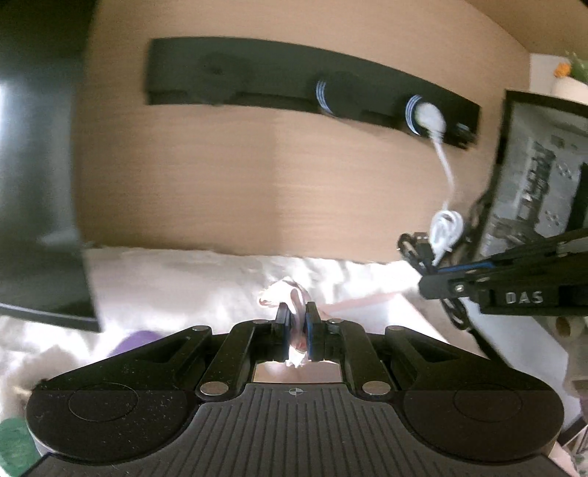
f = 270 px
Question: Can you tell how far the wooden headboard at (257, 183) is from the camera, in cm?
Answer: 33.7 cm

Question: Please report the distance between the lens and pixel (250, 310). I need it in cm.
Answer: 33.3 cm

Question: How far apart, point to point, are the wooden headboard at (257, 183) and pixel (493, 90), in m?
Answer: 0.459 m

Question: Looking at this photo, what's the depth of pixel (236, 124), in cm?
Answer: 29.4 cm

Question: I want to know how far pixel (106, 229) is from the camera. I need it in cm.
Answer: 29.9 cm

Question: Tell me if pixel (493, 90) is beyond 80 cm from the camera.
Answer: nope

